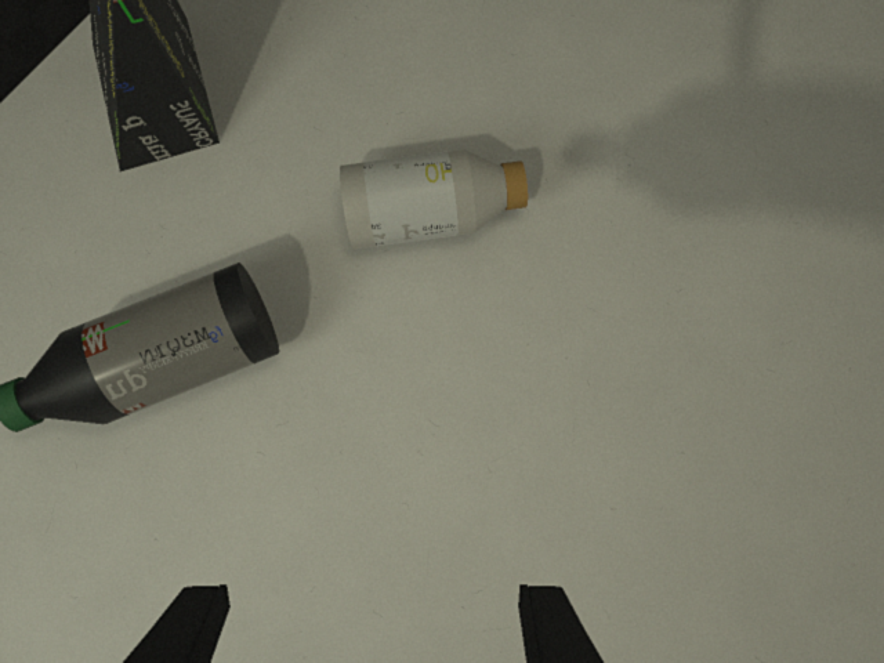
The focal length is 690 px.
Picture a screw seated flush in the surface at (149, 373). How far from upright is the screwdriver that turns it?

~44°.

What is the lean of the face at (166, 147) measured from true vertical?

~0°.

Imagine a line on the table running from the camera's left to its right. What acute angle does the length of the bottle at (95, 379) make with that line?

~23°.

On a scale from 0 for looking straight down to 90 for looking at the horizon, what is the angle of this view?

~16°.

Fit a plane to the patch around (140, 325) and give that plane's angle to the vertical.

~80°.

